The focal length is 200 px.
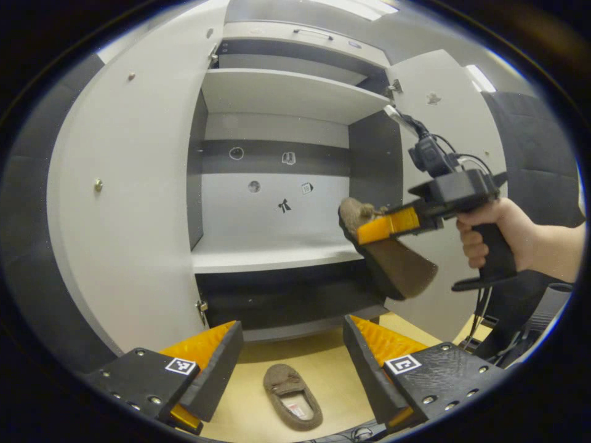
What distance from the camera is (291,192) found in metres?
0.56

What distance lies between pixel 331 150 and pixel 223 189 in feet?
1.19

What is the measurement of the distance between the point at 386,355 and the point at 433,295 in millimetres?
342

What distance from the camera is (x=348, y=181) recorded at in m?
0.63

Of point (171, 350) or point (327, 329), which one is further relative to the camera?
point (327, 329)

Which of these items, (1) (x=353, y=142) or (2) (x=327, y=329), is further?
(1) (x=353, y=142)

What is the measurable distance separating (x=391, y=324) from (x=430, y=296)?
0.24m

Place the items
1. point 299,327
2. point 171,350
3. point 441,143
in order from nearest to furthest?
point 171,350 → point 441,143 → point 299,327

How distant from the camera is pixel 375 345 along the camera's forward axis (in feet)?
0.30

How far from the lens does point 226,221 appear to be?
1.678 ft

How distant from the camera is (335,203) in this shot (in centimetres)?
62.4

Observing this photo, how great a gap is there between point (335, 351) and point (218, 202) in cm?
53.8

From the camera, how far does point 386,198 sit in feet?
1.53

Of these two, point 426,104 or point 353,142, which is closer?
point 426,104

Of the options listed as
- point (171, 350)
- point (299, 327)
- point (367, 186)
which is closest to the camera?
point (171, 350)

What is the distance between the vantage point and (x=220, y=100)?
1.309ft

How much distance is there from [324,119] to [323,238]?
1.400 feet

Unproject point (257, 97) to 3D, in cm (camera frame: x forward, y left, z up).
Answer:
(40.9, 9.4, 36.7)

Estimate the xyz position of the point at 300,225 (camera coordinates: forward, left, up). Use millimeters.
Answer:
(592, -14, -14)

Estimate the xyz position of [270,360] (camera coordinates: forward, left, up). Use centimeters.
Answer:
(34.3, 5.3, -36.5)

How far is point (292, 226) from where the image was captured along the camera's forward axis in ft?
1.91

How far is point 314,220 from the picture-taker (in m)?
0.61

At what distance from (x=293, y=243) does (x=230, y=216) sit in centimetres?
19.8
